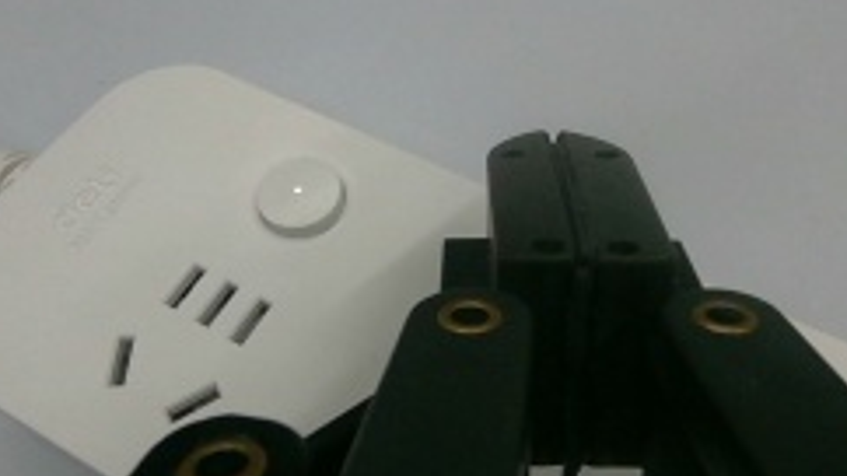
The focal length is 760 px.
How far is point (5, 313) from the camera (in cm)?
11.7
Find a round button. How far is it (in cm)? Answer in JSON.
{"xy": [302, 190], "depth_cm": 12.8}
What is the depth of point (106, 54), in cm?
19.0
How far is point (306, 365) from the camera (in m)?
0.114
